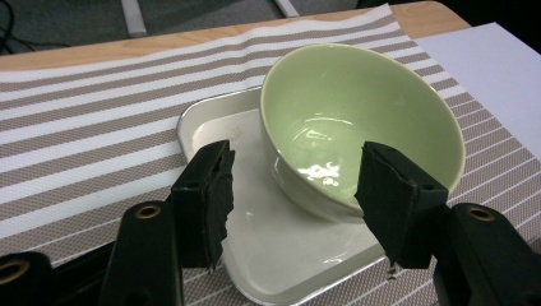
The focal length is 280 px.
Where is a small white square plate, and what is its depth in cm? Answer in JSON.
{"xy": [211, 128], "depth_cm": 21.6}
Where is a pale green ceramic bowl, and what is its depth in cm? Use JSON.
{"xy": [361, 125], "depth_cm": 21.6}
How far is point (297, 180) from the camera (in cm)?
13.5
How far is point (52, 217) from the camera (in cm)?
16.6
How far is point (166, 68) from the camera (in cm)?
25.0
